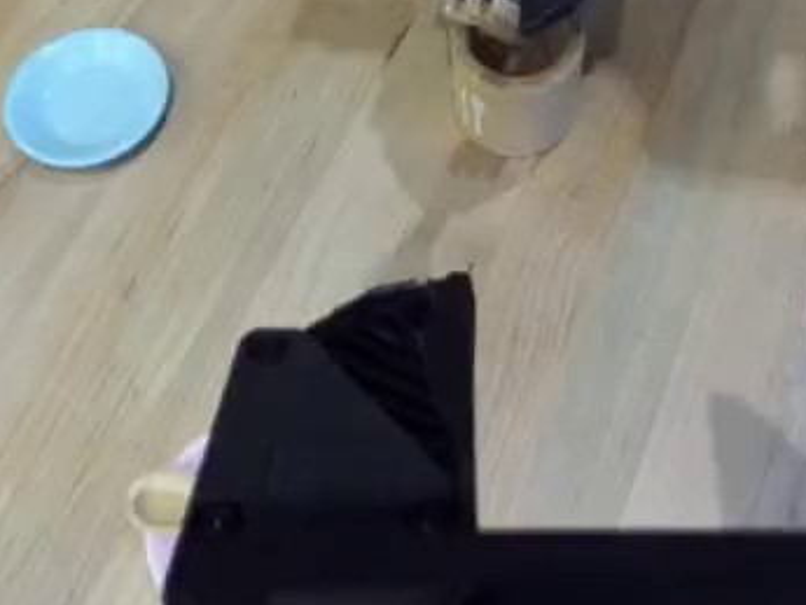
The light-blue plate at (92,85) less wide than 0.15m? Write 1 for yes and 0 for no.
1
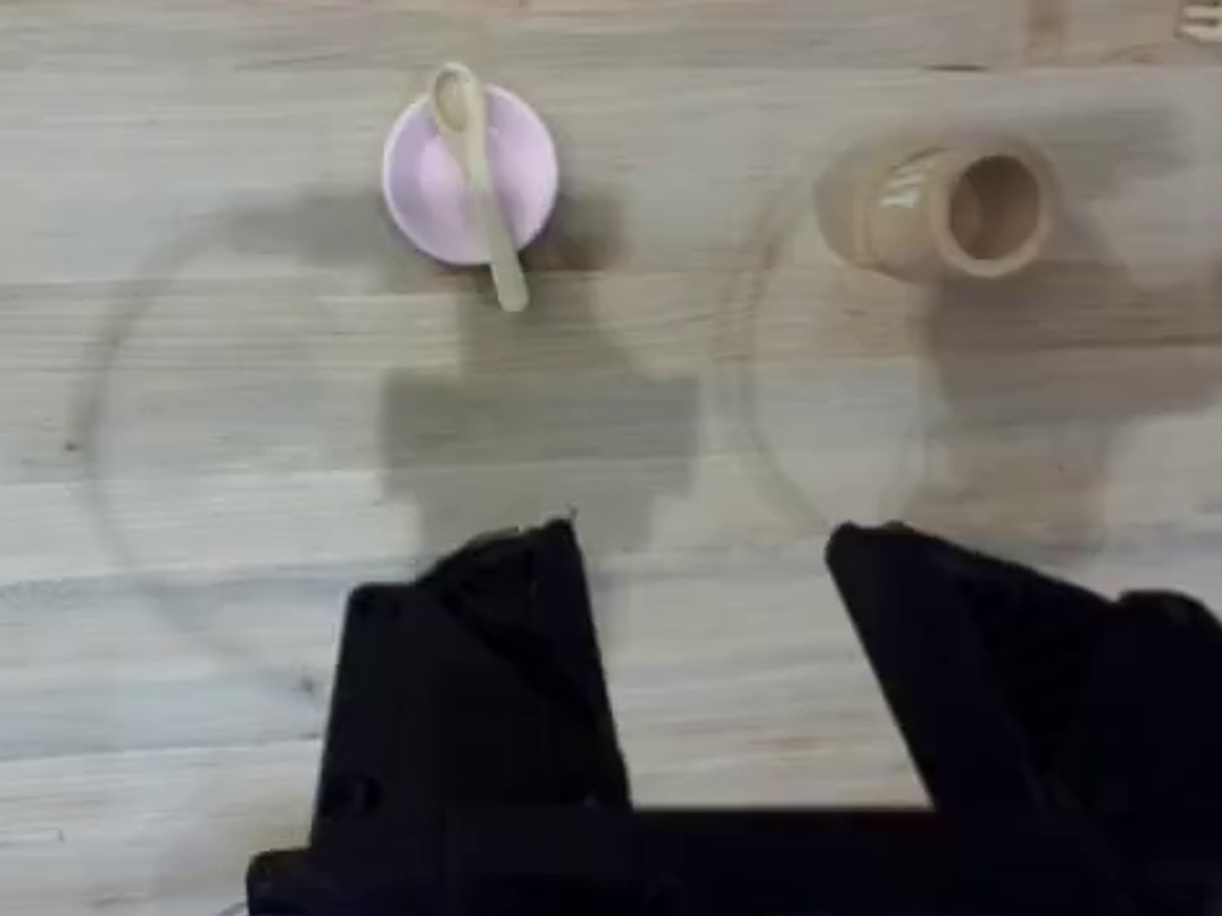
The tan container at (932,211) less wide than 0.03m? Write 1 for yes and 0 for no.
0
